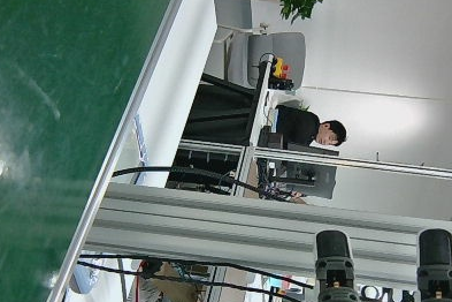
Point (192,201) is 0.02 metres above the table.
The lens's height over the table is 0.14 metres.
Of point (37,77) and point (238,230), point (238,230) is higher.
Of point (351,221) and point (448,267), point (351,221) is lower.
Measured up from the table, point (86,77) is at 0.00 metres.
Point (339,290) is 0.15 metres above the table.
